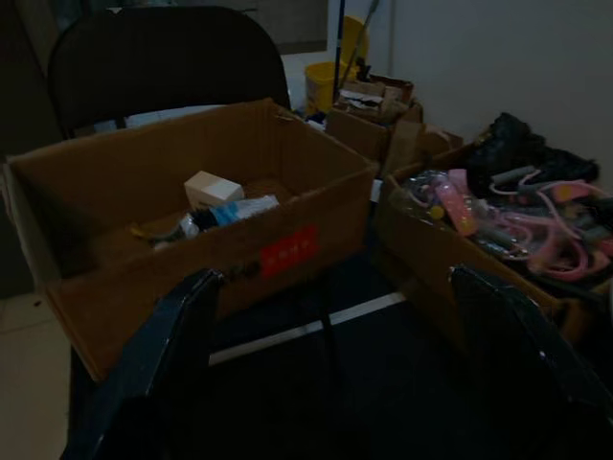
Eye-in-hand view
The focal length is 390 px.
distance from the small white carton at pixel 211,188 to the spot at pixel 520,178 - 68.4cm
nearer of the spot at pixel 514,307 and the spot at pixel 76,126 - the spot at pixel 514,307
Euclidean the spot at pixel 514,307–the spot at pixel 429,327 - 93.6cm
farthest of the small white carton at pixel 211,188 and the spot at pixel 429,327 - the spot at pixel 429,327
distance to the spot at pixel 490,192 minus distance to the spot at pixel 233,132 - 19.4cm
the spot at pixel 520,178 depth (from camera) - 88.4cm
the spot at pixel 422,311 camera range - 97.3cm
